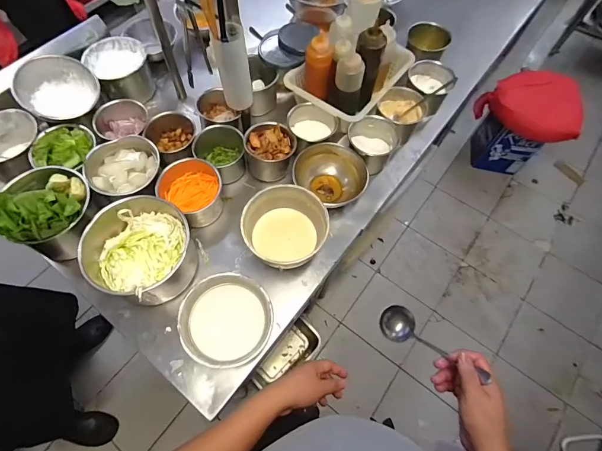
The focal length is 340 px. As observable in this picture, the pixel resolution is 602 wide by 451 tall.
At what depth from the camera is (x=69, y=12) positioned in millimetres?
1656

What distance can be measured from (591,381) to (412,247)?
3.034 feet

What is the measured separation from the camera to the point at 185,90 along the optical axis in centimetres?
95.2

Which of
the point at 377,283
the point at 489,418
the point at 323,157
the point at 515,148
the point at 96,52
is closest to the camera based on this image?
the point at 489,418

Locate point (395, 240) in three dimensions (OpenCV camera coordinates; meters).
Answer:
(0.484, 0.076, 1.780)

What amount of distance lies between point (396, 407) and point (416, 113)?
121.1 centimetres

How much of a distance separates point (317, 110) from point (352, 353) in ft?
3.715

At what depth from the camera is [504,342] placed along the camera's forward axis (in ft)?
5.453

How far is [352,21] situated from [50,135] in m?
0.753

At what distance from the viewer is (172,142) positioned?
86.9 cm

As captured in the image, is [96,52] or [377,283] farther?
[377,283]

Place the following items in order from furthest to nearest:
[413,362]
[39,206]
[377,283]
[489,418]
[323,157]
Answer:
1. [377,283]
2. [413,362]
3. [323,157]
4. [39,206]
5. [489,418]

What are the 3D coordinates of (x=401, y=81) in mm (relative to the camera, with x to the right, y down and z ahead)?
(274, -394, 951)

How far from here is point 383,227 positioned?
5.811ft

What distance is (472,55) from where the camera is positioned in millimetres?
1578

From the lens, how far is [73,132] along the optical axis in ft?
2.476

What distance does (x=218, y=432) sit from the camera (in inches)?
18.37

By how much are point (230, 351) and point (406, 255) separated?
1.097 metres

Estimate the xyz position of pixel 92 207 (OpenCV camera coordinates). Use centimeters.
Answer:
(-43.5, -3.7, 68.9)

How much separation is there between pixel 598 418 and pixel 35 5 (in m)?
3.036

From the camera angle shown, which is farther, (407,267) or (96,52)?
(407,267)

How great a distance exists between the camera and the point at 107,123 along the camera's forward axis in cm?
82.8
